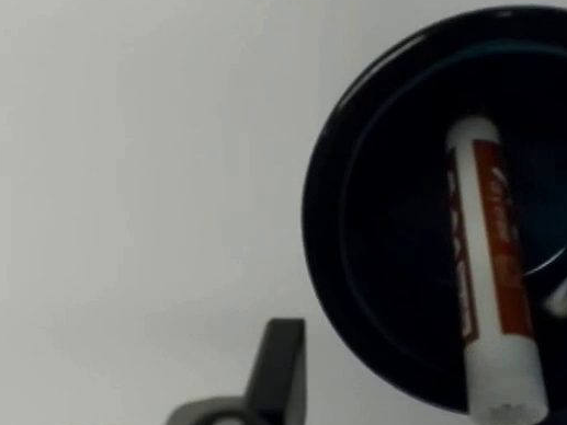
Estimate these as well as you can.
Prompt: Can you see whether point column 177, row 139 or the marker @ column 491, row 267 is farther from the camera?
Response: point column 177, row 139

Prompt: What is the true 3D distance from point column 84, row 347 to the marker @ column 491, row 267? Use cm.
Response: 17.0

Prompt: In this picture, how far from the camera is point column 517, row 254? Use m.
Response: 0.205

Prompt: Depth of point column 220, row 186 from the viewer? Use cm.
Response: 29.0

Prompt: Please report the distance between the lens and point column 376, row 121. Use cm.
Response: 19.3

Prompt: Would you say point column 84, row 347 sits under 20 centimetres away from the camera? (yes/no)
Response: no

